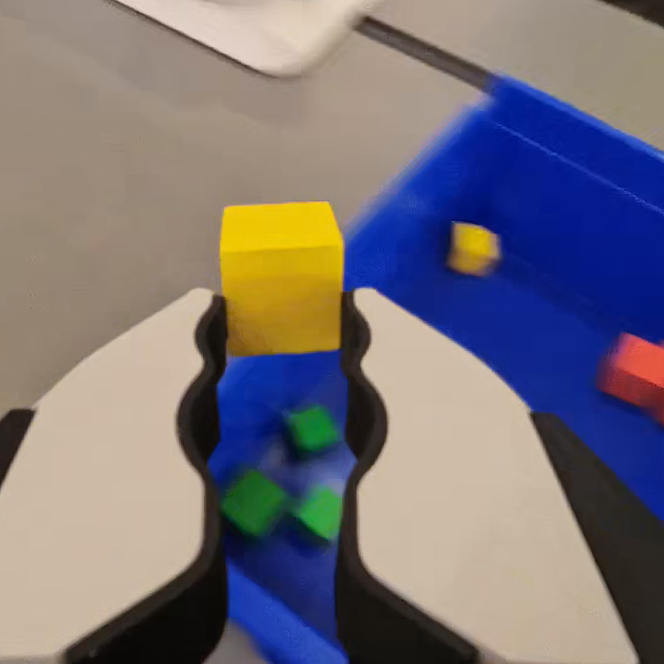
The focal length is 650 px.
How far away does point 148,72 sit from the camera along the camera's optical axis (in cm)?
47.0

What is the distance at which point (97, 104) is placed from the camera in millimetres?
446

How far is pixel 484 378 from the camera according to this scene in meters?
0.102

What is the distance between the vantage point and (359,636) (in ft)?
0.241

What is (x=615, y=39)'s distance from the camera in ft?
1.890

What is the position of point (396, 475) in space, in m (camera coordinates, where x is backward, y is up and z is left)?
(-0.084, -0.019, -0.008)

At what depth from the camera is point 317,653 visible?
242 mm

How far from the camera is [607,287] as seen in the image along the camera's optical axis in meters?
0.404

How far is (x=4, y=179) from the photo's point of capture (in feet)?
1.308

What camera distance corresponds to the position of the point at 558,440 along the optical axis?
9.1cm
